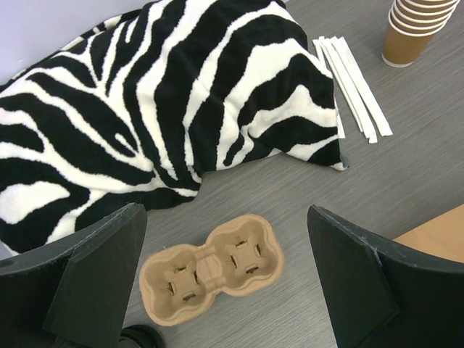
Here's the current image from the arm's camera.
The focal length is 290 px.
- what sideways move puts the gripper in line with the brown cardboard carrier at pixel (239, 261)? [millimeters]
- 15 mm right.
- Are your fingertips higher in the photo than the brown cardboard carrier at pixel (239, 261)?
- Yes.
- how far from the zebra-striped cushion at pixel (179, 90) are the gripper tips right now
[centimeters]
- About 29.8 cm straight-line.
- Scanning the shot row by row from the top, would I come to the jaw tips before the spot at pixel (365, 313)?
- Yes.
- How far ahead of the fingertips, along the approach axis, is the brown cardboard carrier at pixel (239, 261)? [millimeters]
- About 101 mm, forward only.
